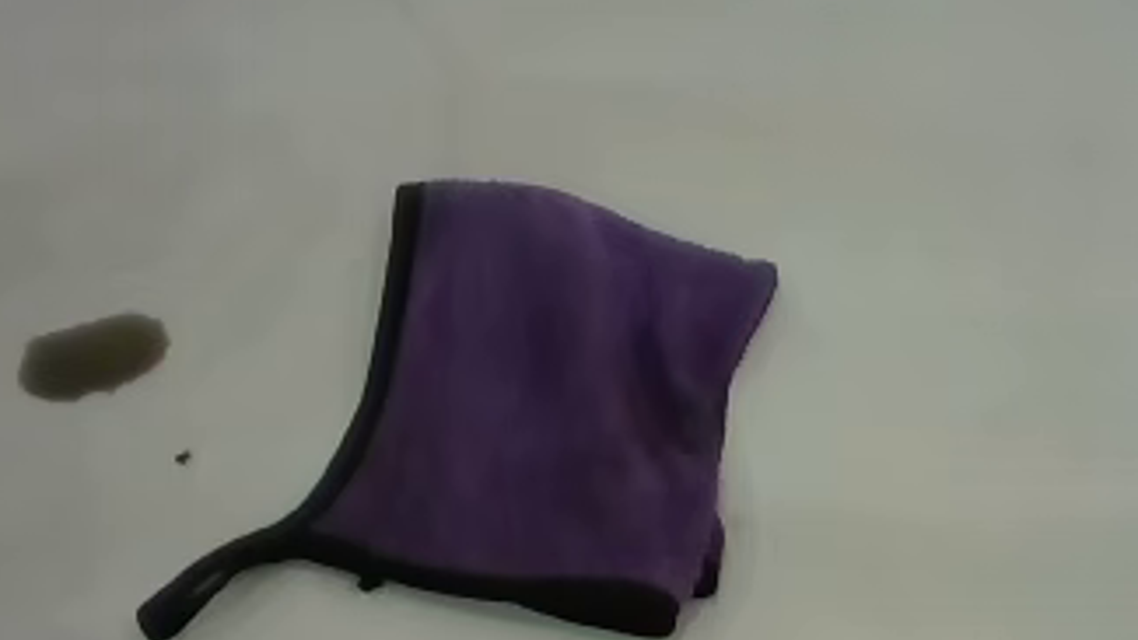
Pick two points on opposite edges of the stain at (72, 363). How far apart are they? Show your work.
Physical span ~ 4.3 cm
Edges: (18, 378), (170, 338)
Span in pixels = sqrt((170 - 18)**2 + (378 - 338)**2) = 157 px
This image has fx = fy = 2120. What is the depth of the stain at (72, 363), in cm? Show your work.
Depth = focal length * physical span / span in pixels = 2120 * 4.3 / 157 = 58.1 cm
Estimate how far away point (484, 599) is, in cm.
54.7
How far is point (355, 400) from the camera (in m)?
0.58
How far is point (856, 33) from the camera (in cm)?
64.3
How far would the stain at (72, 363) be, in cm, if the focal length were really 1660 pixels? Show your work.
Depth = focal length * physical span / span in pixels = 1660 * 4.3 / 157 = 45.5 cm
